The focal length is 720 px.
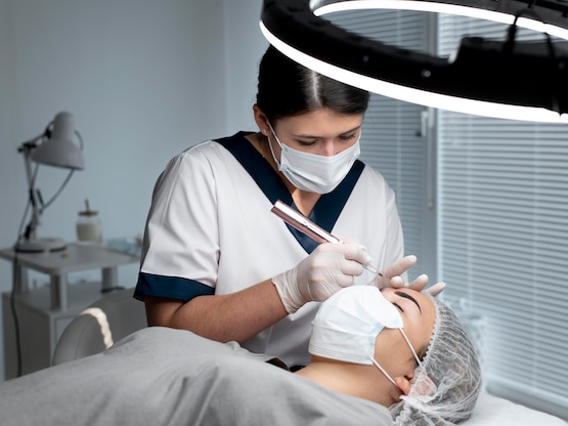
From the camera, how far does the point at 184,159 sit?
1510 millimetres

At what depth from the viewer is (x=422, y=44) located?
10.4ft

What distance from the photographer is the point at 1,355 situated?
3413 millimetres

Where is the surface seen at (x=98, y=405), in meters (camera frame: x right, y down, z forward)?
(-0.27, 0.28, 1.06)

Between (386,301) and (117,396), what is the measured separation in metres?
0.56

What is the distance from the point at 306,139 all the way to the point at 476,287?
71.2 inches

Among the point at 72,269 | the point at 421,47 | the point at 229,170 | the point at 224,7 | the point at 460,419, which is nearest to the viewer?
the point at 460,419

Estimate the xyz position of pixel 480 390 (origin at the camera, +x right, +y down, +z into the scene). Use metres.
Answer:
(0.36, 0.33, 1.35)

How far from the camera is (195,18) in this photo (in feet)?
13.0

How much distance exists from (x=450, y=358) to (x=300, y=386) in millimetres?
370

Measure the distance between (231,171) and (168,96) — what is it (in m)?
2.43

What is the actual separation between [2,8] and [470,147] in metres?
2.19

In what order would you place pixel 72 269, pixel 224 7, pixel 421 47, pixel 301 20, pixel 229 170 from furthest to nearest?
pixel 224 7 → pixel 421 47 → pixel 72 269 → pixel 229 170 → pixel 301 20

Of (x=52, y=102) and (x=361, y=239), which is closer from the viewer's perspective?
(x=361, y=239)

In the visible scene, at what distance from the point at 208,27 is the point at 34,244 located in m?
1.75

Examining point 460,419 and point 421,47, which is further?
point 421,47

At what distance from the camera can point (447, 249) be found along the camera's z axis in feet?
10.4

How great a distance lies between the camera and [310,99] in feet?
4.60

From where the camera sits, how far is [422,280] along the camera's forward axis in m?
1.47

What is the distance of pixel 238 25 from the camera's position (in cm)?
405

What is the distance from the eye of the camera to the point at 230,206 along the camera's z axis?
4.98 feet

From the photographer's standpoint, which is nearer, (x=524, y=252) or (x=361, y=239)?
(x=361, y=239)

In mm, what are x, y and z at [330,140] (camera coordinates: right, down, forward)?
(93, -145, 1462)
